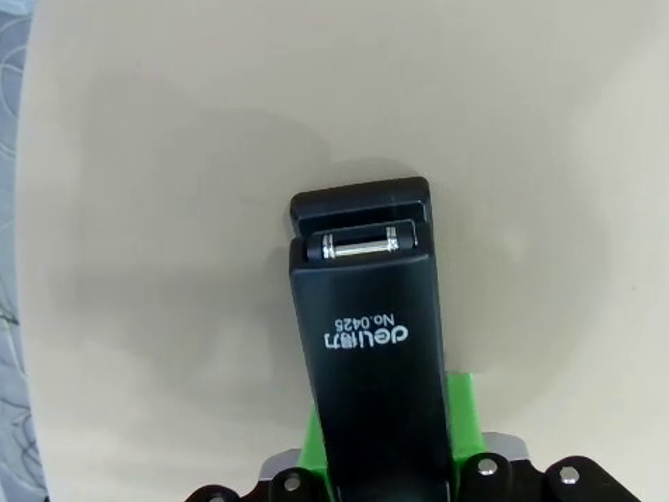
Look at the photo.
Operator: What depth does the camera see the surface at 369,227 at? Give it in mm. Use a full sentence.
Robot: The distance between the lens and the surface at 369,227 is 98 mm.
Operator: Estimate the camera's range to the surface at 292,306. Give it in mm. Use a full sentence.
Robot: The picture puts the surface at 292,306 at a depth of 141 mm.
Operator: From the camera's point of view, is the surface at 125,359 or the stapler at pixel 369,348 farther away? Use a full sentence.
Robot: Between the stapler at pixel 369,348 and the surface at 125,359, the greater distance from the camera belongs to the surface at 125,359.
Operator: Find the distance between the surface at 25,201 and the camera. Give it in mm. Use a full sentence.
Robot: The distance between the lens and the surface at 25,201 is 124 mm.
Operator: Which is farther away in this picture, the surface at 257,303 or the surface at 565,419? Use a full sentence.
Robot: As for the surface at 257,303 and the surface at 565,419, the farther away is the surface at 565,419.
